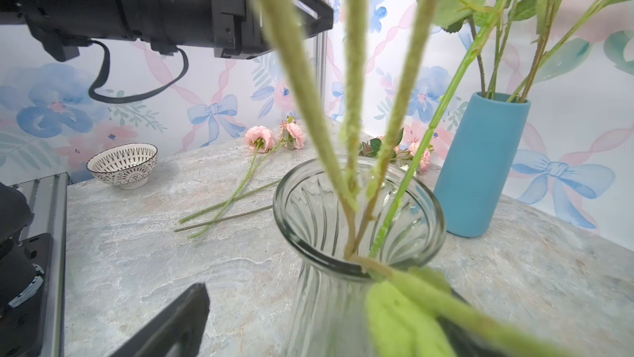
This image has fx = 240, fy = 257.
Along the tool axis, the stem at pixel 216,206 sits beyond the tool tip by 12 inches.
To line the gripper up with the stem at pixel 216,206, it needs to move 7 inches left.
The blue vase lies roughly 14 inches from the fingertips.
